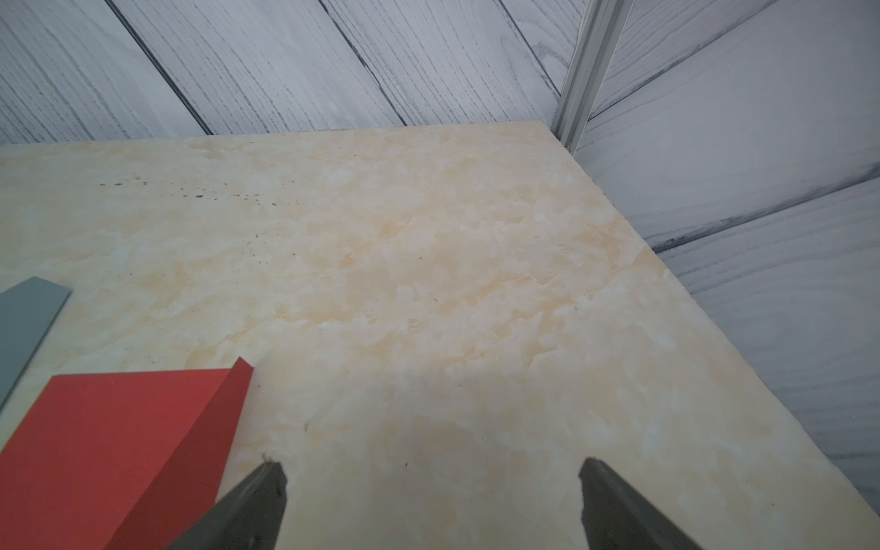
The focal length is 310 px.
Prompt: Say whether the red envelope at 110,429 is left of the gripper.
Response: yes

Prompt: How far is the red envelope at 110,429 in front of your fingers, counting only the direction they point? Give it in meters. Tell me briefly.
Response: Still 0.038 m.

